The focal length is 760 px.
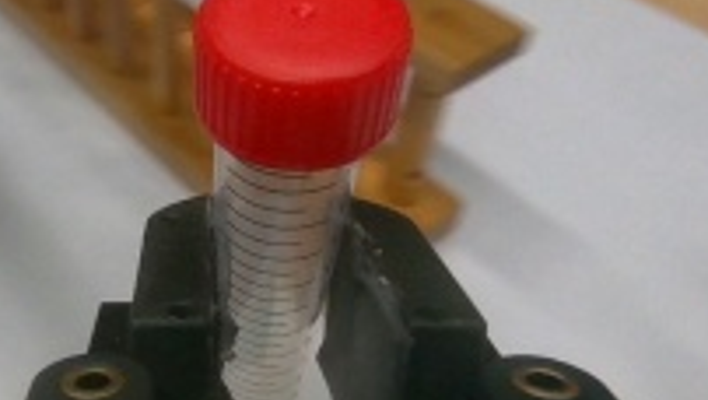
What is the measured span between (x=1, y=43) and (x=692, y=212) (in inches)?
11.83

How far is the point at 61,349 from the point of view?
0.742 ft

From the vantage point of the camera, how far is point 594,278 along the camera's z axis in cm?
29.0

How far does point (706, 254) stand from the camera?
12.13 inches

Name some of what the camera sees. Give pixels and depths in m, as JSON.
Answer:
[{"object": "red cap", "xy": [299, 68], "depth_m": 0.059}]

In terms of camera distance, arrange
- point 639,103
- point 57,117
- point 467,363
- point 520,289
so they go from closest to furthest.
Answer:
1. point 467,363
2. point 520,289
3. point 57,117
4. point 639,103

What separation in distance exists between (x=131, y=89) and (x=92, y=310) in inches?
3.95

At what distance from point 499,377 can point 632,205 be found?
0.862 ft

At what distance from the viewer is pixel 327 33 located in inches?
2.44

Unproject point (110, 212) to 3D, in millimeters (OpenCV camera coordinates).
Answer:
(-90, 4, 271)

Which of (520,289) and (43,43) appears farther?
(43,43)

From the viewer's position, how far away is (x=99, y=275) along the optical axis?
25.0 cm

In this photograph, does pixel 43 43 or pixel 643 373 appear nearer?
pixel 643 373

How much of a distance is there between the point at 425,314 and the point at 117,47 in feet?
0.824

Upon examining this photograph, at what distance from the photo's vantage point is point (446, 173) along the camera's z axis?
1.039 ft

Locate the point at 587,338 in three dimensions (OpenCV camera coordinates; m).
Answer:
(0.074, 0.046, 0.269)

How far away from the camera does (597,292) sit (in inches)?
11.20

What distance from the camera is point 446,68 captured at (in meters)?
0.217
